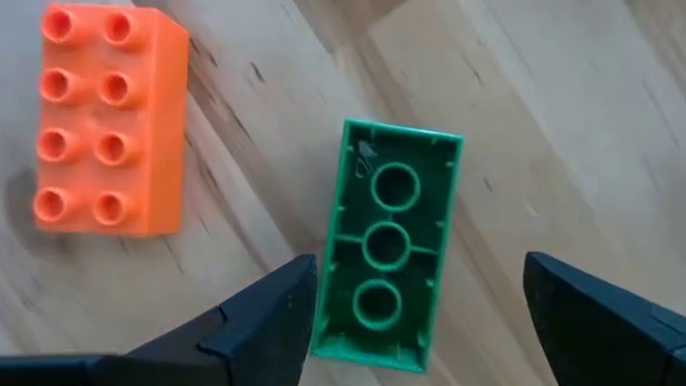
In normalised coordinates running from -1 at the left edge to +1 at the right edge, is the orange-yellow block at <114, 74>'s horizontal coordinate negative or positive?
[A] positive [B] negative
B
Sweeping across the picture rightward, which of the green block at <398, 160> or the orange-yellow block at <114, 74> gets touched first?
[A] the green block [B] the orange-yellow block
B
